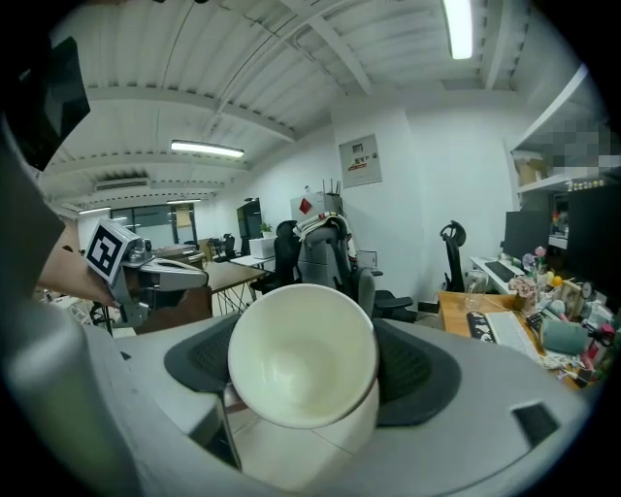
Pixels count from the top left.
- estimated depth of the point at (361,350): 0.068 meters.
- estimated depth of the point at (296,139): 2.295 meters.
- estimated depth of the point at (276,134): 2.037 meters.
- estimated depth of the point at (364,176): 1.530 meters.
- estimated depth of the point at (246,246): 3.731 meters.
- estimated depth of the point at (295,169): 2.435 meters.
